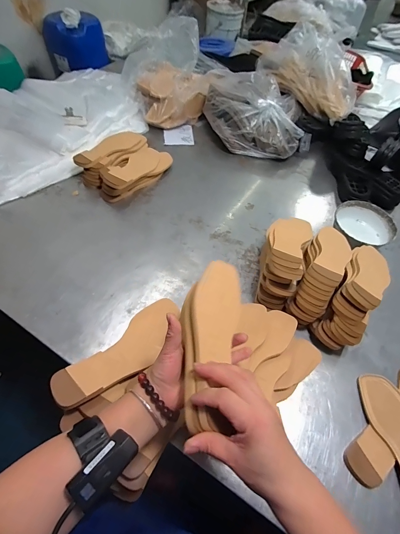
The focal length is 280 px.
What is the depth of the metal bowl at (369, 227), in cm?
70.4
